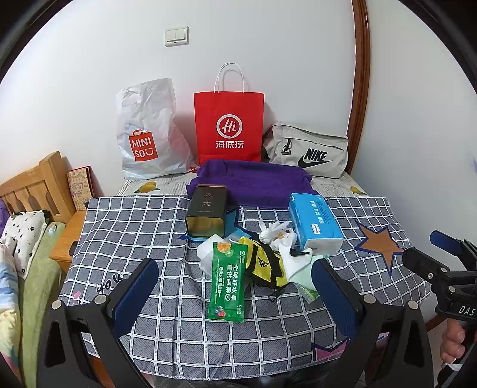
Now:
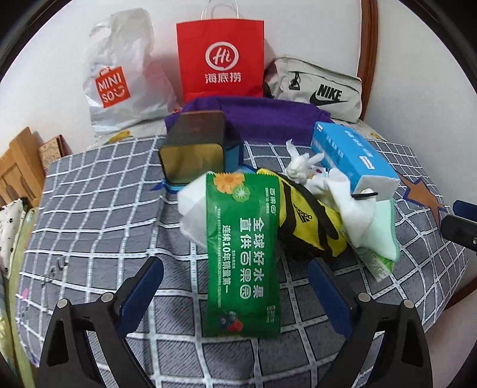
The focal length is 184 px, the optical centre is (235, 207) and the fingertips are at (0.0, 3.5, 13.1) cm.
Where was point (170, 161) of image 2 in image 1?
[190, 222]
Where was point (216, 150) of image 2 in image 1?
[219, 220]
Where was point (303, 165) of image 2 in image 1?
[269, 234]
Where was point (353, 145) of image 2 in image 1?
[311, 214]
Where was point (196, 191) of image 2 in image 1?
[208, 248]
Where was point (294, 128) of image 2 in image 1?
[277, 195]
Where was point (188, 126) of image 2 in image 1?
[202, 200]
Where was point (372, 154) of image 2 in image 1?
[324, 221]
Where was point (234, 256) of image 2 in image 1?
[223, 280]
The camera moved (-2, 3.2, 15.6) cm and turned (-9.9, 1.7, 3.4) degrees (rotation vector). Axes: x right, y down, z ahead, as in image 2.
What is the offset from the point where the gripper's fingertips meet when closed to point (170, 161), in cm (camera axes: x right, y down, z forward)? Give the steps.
Same point in image 1: (190, 222)
Lens distortion: too large to triangulate
Estimated depth: about 21.1 cm
Right of the camera: about -8.0 cm
Down from the camera: about -5.7 cm
From the fingertips = (right, down, depth) - fingertips = (-8.0, -5.7, 21.1) - (0.0, 3.5, 13.1) = (-8.0, -9.2, 8.0) cm
Between the fingers? no
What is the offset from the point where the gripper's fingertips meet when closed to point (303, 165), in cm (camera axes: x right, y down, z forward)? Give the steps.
Same point in image 1: (269, 234)
Lens distortion: too large to triangulate
Estimated depth: about 17.7 cm
Right of the camera: about 7.1 cm
Down from the camera: about -4.4 cm
From the fingertips = (right, down, depth) - fingertips = (7.1, -4.4, 17.7) - (0.0, 3.5, 13.1) = (7.1, -7.9, 4.6) cm
Between the fingers? no
